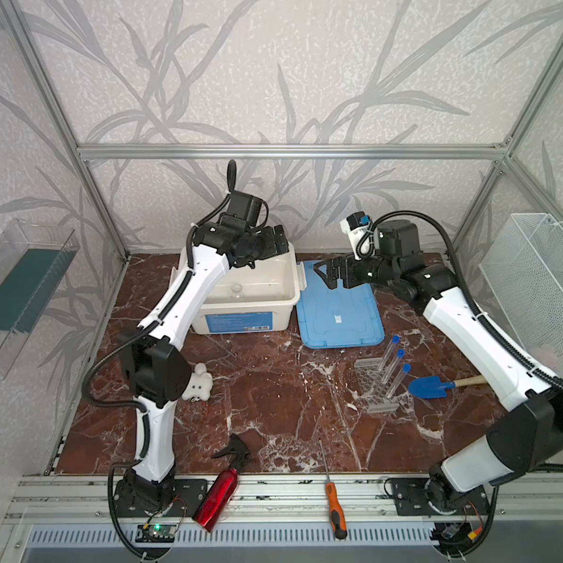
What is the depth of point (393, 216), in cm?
67.5
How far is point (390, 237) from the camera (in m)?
0.602
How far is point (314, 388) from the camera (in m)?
0.917
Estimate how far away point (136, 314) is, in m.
1.073
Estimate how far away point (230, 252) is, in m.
0.608
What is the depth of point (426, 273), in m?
0.566
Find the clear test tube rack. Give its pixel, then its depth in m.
(371, 390), 0.912 m
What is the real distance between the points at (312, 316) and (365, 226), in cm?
43.5
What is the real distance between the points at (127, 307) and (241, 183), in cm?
52.9
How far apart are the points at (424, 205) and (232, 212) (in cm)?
76.6
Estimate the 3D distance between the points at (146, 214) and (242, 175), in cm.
36.2
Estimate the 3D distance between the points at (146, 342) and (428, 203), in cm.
98.9
